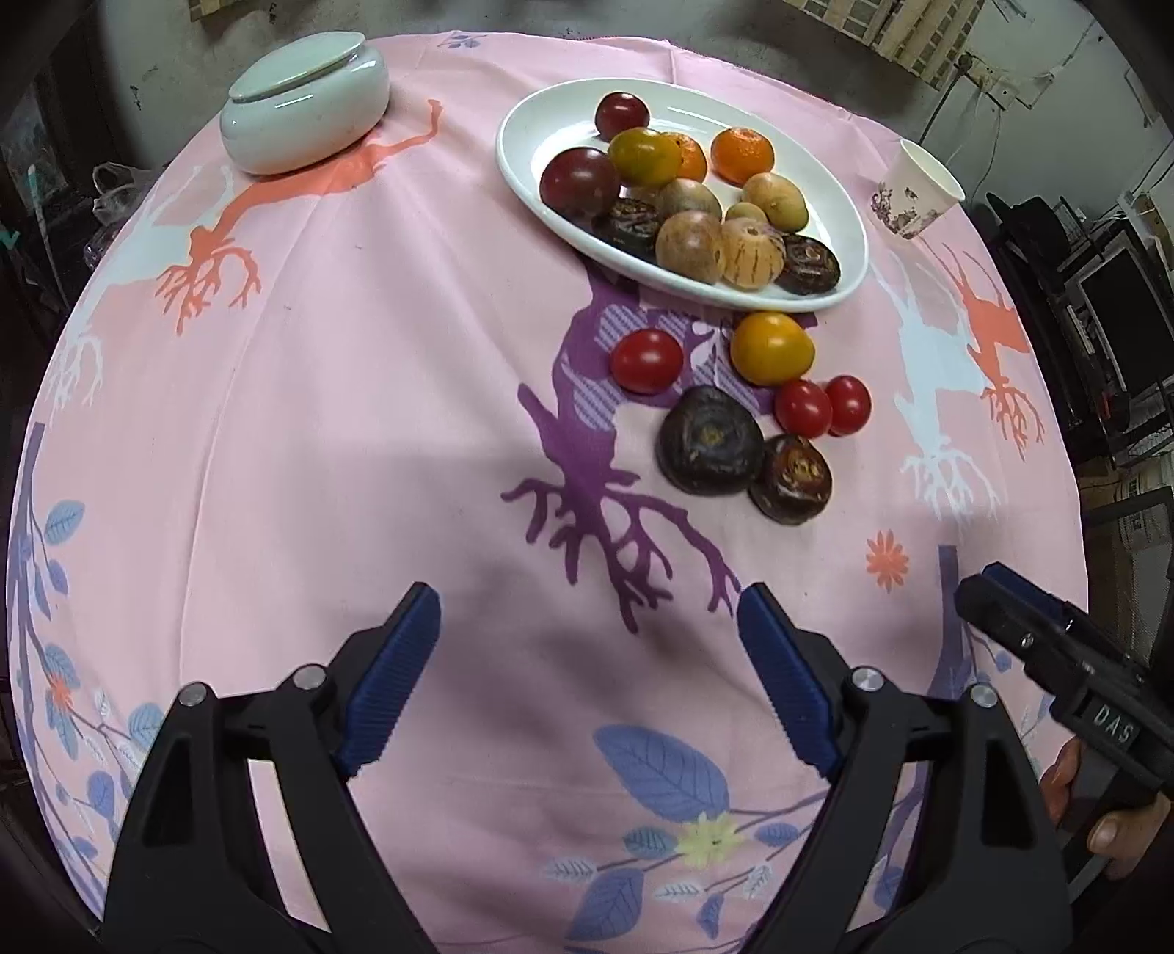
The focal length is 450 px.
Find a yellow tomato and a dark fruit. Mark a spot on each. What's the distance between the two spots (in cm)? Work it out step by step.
Yellow tomato: at (772, 352), depth: about 19.5 cm
Dark fruit: at (706, 442), depth: about 18.1 cm
Offset in the image plane: about 5.8 cm
Depth offset = 19.5 - 18.1 = 1.4 cm
Straight-line distance = sqrt(offset in the image plane^2 + depth offset^2) = sqrt(5.8^2 + 1.4^2) = 6.0 cm
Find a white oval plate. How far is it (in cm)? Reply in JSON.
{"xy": [552, 120], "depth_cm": 25.0}
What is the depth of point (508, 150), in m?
0.215
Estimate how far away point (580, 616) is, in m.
0.172
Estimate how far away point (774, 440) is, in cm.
19.3
